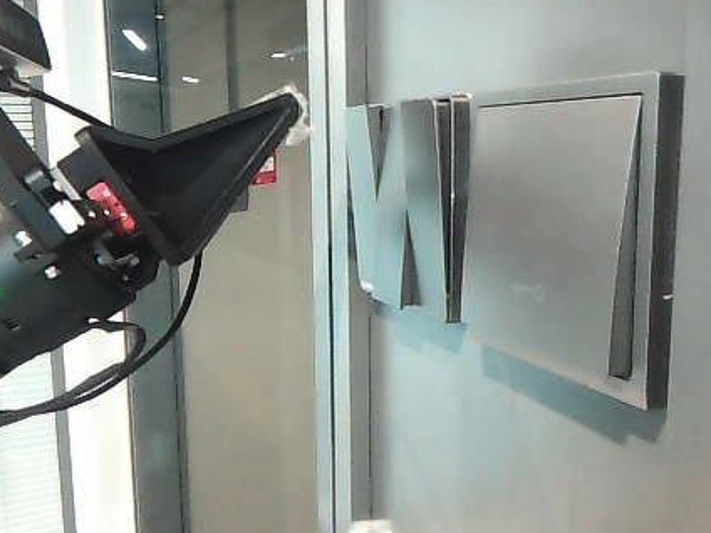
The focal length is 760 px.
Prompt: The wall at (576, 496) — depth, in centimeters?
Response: The wall at (576, 496) lies at roughly 23.6 centimeters from the camera.

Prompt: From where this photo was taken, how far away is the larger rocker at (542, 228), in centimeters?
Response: The z-distance from the camera to the larger rocker at (542, 228) is 22.8 centimeters.

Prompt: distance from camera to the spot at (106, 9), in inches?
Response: The spot at (106, 9) sits 63.2 inches from the camera.

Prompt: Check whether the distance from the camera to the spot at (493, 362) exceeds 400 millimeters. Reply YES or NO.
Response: NO

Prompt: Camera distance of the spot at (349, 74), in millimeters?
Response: From where the picture was taken, the spot at (349, 74) is about 373 millimeters away.

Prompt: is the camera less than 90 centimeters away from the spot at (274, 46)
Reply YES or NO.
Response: NO

